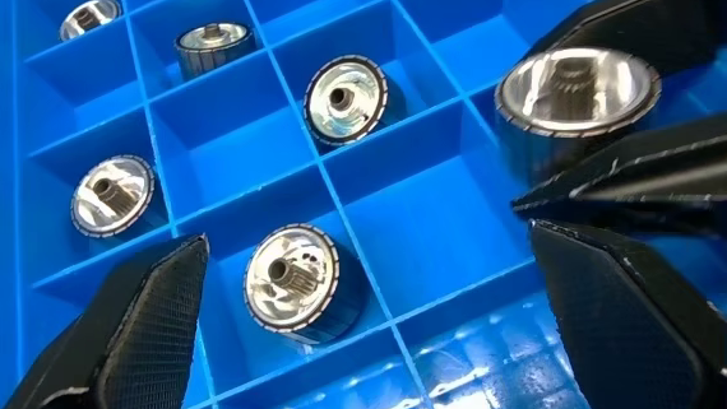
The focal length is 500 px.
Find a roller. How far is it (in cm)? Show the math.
Pixel: (578, 94)
Edge pixels: (500, 139), (642, 59)
Size in pixels = √((642 - 500)² + (139 - 59)²) = 163 px
Real size ≈ 3.9 cm
Depth = focal length × real size / size in pixels = 500 × 3.9 / 163 = 12.0 cm
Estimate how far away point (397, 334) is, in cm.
13.9
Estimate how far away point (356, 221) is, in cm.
18.4
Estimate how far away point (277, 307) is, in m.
0.15
